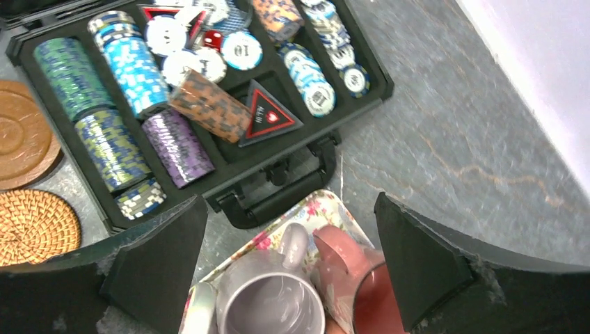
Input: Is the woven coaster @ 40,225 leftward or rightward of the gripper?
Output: left
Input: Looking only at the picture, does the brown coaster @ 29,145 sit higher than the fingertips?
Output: yes
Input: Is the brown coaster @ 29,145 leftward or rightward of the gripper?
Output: left
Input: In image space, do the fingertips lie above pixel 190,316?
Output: yes
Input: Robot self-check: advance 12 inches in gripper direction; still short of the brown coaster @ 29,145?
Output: no
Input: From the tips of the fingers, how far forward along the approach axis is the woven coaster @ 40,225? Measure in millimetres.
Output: about 61 millimetres
